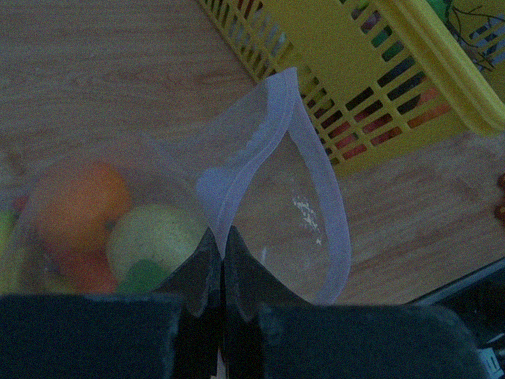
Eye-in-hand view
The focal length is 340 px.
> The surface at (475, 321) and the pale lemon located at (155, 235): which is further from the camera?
the surface at (475, 321)
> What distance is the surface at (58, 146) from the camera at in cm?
~35.6 cm
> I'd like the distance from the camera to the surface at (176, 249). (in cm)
~22.0 cm
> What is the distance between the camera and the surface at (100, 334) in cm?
~3.1 cm
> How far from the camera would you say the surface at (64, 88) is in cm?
~37.8 cm
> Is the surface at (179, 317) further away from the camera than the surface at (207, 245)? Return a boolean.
false
